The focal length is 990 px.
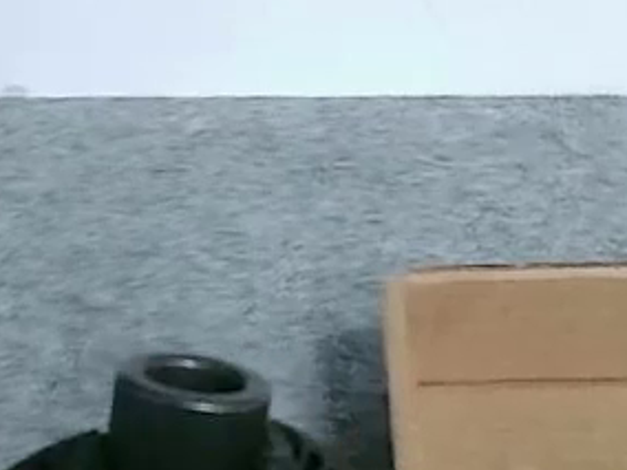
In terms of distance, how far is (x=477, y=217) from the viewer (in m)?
0.38

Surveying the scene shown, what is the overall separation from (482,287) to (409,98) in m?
0.19

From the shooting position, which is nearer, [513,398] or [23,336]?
[513,398]

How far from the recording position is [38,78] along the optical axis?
0.47 metres

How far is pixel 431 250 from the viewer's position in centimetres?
35.8

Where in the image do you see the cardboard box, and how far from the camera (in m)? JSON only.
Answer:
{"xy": [599, 329], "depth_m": 0.287}

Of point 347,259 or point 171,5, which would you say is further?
point 171,5

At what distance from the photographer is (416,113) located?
44.3cm

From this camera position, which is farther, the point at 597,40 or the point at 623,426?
the point at 597,40

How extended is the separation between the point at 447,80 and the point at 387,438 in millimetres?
216

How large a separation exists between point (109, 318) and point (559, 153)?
0.646 ft

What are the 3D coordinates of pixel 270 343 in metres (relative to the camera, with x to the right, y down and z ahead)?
(-0.014, 0.035, 0.317)

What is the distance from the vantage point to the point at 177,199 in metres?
0.39

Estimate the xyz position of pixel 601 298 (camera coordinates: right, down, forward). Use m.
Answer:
(0.079, 0.018, 0.282)

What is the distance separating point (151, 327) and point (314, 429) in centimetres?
7.1

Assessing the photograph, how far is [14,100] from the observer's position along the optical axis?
467mm

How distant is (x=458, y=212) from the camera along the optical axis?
378mm

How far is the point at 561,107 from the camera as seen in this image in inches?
17.46
